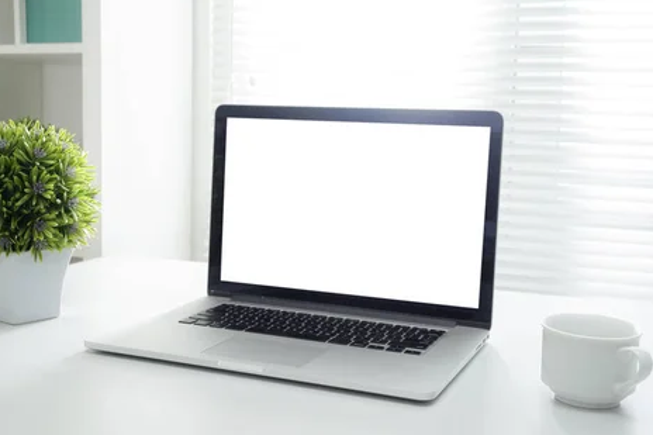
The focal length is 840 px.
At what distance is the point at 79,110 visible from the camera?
213cm

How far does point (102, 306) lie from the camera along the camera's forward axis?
122 cm

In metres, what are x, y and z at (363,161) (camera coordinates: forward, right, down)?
(1.15, 0.05, -0.08)

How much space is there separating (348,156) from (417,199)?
0.12 m

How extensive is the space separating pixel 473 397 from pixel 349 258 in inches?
12.8

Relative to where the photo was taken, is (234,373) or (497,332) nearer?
(234,373)

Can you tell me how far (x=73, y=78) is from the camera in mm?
2133

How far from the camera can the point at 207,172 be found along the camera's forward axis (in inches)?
82.8

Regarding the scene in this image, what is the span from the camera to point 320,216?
1171mm

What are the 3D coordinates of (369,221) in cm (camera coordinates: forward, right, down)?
(114, 6, 1)

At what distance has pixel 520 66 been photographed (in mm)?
1843

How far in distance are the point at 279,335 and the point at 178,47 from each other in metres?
1.17

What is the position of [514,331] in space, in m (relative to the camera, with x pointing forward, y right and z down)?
(1.14, 0.26, 0.15)

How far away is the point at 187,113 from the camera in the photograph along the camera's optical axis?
2.08 m

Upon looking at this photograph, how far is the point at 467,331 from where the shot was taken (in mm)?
1067

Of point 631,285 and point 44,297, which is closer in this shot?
point 44,297

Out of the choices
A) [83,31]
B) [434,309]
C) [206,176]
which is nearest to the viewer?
[434,309]

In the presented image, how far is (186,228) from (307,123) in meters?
0.99

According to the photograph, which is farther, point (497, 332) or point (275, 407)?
point (497, 332)

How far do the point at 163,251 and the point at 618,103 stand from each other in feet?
3.56

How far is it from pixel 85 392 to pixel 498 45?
4.31ft

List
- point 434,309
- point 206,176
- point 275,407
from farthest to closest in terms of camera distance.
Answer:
point 206,176 > point 434,309 > point 275,407

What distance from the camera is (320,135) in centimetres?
118
